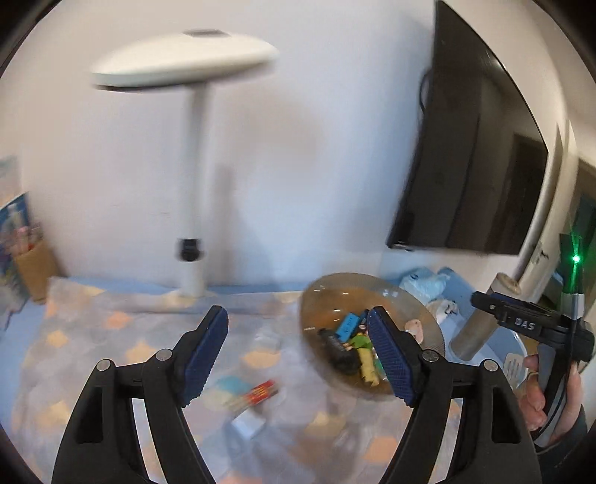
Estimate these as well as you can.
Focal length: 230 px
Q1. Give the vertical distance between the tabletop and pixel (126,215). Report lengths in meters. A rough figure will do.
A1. 0.14

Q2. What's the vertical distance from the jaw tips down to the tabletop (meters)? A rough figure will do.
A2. 0.22

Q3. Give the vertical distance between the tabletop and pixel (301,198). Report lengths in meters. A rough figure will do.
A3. 0.19

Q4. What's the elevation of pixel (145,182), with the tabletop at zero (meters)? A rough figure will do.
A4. 0.20

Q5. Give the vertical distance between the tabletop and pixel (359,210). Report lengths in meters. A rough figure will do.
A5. 0.18

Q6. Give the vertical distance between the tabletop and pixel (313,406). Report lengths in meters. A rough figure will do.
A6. 0.00

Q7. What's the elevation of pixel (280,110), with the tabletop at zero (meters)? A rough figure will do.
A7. 0.34

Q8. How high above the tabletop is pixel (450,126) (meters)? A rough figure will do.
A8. 0.41

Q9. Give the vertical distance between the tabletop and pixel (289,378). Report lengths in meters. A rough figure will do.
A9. 0.00

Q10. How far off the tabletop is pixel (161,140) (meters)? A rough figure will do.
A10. 0.27

